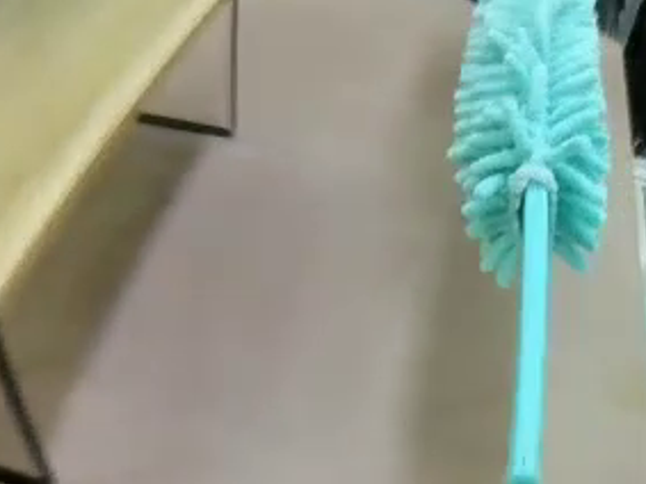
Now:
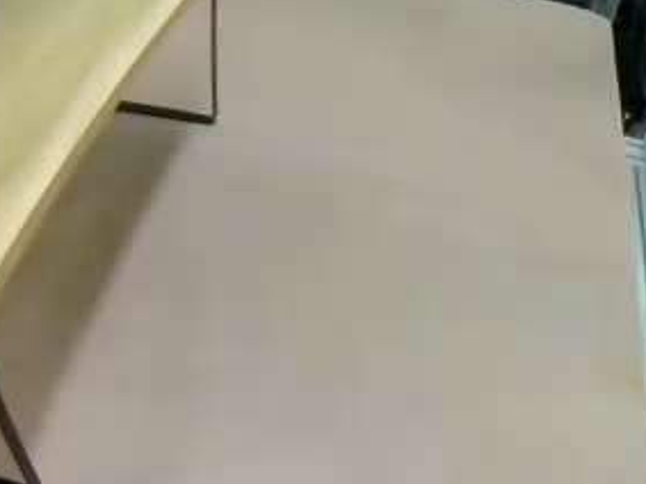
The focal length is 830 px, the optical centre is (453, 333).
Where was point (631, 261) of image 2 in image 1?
[639, 280]
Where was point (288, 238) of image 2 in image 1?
[302, 248]
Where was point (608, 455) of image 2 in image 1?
[613, 464]
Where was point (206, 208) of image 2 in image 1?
[222, 218]
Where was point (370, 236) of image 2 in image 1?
[383, 248]
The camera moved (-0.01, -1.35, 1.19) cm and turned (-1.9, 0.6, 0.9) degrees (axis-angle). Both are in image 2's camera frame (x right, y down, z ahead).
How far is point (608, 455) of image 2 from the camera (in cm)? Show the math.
Same point in image 1: (613, 464)
Lens distortion: small
With the camera's turn undone = (613, 464) rotated by (1.9, -0.6, -0.9) degrees = (605, 433)
Parallax in y = 433 - 455 = -22 px
Pixels from centre = 433 - 333 = 100 px
Depth = (focal length * move down - pixels from centre * move ahead) / parallax = (830 * (-1.35) - 100 * 1.19) / (-22) = (-1120.5 - 119) / (-22) = -1239.5 / (-22) = 56.3 cm
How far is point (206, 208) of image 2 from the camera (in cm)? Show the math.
Same point in image 1: (222, 218)
Lens distortion: too large to triangulate
Depth by eye ≈ 65.3 cm
